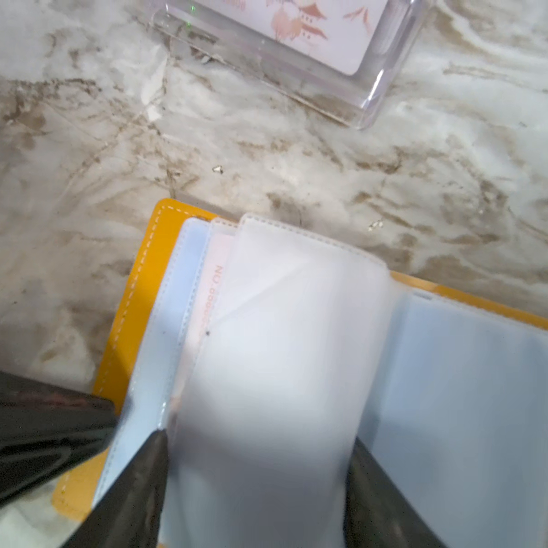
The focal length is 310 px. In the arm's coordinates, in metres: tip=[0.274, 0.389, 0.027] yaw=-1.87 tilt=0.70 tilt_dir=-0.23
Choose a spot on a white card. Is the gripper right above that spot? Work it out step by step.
White card: at (327, 29)
Spot straight below the gripper: (249, 446)
Offset right in the image ≈ 0.030 m
Offset up in the image ≈ 0.131 m
Image right, in the arm's axes = (cos(yaw), sin(yaw)) = (cos(-1.87), sin(-1.87)) = (-0.295, -0.956)
Image up, in the arm's axes = (-sin(yaw), cos(yaw)) = (0.956, -0.295)
Move = offset right × image right + offset up × image up = 0.030 × (-0.295, -0.956) + 0.131 × (0.956, -0.295) = (0.116, -0.067) m
Goal = tip + move = (0.274, 0.389) + (0.116, -0.067) = (0.390, 0.322) m
Length of the move = √(0.116² + (-0.067)²) = 0.134 m
Lined up (within 0.02 m)? 0.134 ≥ 0.02, so no
